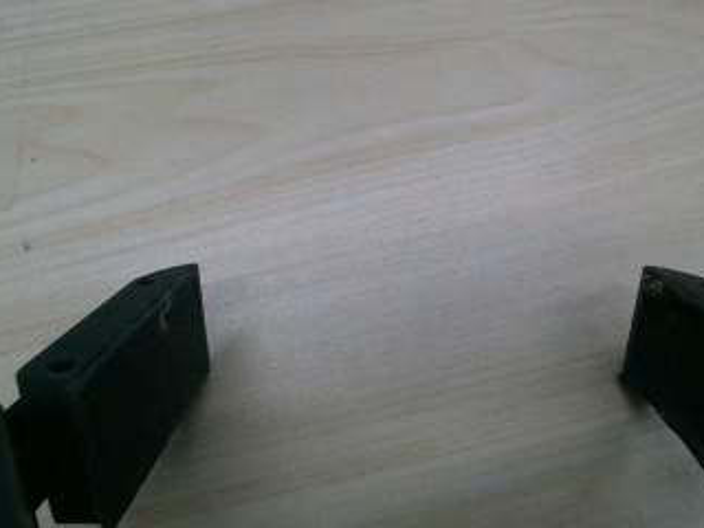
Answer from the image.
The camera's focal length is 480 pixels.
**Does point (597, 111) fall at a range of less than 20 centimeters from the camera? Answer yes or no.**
yes

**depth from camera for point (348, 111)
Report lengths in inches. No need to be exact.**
Point (348, 111) sits about 5 inches away.

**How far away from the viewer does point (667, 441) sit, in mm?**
Approximately 98 millimeters.

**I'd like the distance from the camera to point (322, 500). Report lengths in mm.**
It's 97 millimeters away.

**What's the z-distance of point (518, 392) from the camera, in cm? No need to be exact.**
About 10 centimeters.

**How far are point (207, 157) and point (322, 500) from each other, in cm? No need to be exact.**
I'd say 9 centimeters.

